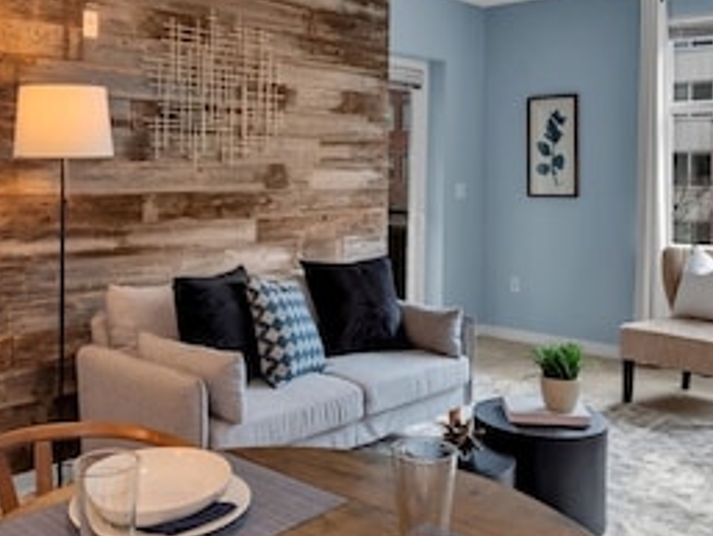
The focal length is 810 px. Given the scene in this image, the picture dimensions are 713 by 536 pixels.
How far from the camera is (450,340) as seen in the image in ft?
13.1

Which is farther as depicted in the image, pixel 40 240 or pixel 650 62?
pixel 650 62

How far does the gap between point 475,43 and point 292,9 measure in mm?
2371

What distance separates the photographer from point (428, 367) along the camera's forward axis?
3.77 m

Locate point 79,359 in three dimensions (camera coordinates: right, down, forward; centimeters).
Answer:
(-109, 35, 315)

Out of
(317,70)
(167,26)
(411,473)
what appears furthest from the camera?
(317,70)

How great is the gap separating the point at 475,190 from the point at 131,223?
133 inches

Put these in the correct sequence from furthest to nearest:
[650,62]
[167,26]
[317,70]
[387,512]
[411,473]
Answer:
[650,62], [317,70], [167,26], [387,512], [411,473]

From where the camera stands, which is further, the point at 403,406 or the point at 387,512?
the point at 403,406

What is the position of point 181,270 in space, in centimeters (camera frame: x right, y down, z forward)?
(-83, 0, 381)

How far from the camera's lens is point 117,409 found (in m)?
2.98

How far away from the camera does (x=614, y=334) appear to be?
5837 millimetres

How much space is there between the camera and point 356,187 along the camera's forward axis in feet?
15.6

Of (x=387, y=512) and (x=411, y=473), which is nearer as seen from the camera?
(x=411, y=473)

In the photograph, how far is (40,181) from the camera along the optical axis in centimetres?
318

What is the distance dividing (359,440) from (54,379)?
127 centimetres

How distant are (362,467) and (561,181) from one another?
15.4 ft

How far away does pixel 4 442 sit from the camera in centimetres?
164

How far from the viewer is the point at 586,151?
19.2ft

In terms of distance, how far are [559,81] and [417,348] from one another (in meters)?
2.81

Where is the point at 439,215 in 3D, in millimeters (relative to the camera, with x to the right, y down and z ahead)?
(587, -405, 5989)

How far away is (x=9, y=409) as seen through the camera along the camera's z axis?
320cm

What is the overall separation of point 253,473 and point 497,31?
208 inches
